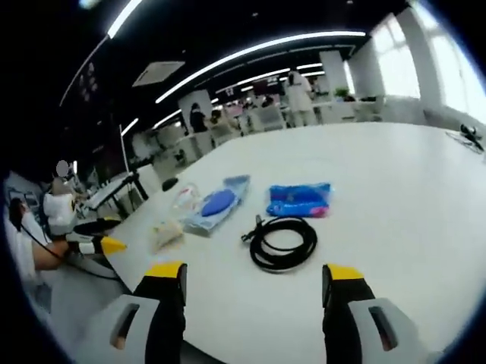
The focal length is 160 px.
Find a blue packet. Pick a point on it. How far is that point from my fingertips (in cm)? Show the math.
Where the fingertips would meet: at (264, 255), depth ~ 12.8 cm
Blue packet: at (300, 199), depth ~ 32.5 cm
Forward = object depth - fingertip depth = 32.5 - 12.8 = 19.7 cm
Right of the fingertips ~ 9.2 cm
Down from the fingertips ~ -3.4 cm
Distance = sqrt(forward**2 + right**2 + down**2) = sqrt(19.7**2 + 9.2**2 + (-3.4)**2) = 22.0 cm
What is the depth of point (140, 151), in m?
4.262
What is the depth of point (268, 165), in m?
0.569
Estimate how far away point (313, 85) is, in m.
4.457
